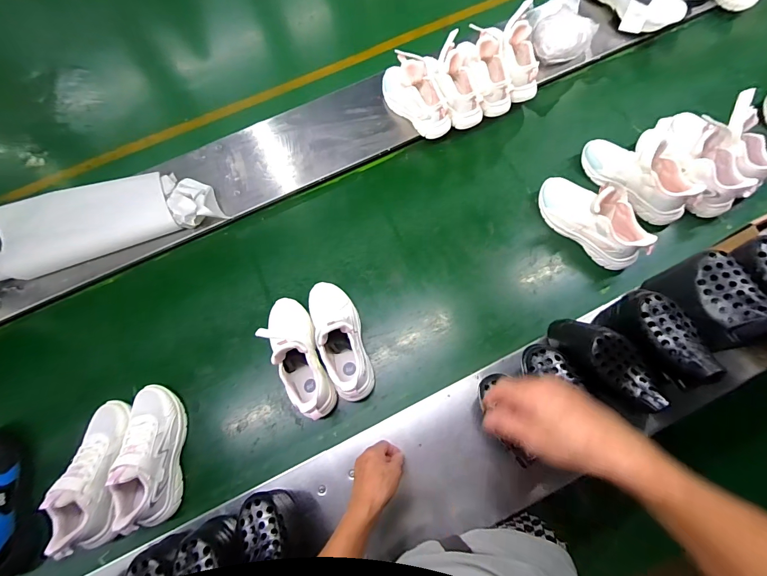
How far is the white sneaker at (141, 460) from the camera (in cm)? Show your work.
Edges: (150, 384), (141, 527)
Physical size across the line of sight ~ 27.5 cm
Size in the image = sqrt((150 - 141)**2 + (527 - 384)**2) = 143 px
Focal length ~ 350 px
Depth = focal length * physical size / size in the image = 350 * 27.5 / 143 = 67.3 cm
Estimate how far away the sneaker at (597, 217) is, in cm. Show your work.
Edges: (549, 177), (648, 254)
Physical size across the line of sight ~ 27.3 cm
Size in the image = sqrt((648 - 549)**2 + (254 - 177)**2) = 125 px
Depth = focal length * physical size / size in the image = 350 * 27.3 / 125 = 76.4 cm
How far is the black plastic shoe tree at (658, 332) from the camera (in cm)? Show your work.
Edges: (617, 301), (721, 377)
Physical size across the line of sight ~ 20.3 cm
Size in the image = sqrt((721 - 617)**2 + (377 - 301)**2) = 129 px
Depth = focal length * physical size / size in the image = 350 * 20.3 / 129 = 55.1 cm
